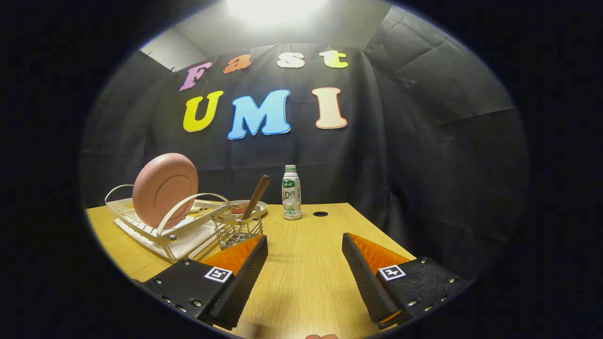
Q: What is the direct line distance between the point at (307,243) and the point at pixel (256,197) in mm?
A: 151 mm
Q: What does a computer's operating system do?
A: It manages the computer's hardware and lets other programs run on it.
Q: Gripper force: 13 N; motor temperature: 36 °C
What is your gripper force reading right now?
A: My gripper force reading is 13 N.
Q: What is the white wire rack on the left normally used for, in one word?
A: Drying
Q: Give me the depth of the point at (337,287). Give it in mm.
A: 143 mm
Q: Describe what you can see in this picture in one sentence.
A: A wooden table holds a white rack with a pink plate, a small wire basket and a white and green bottle, in front of a black curtain with colourful letters, with my two gripper jaws in the foreground.
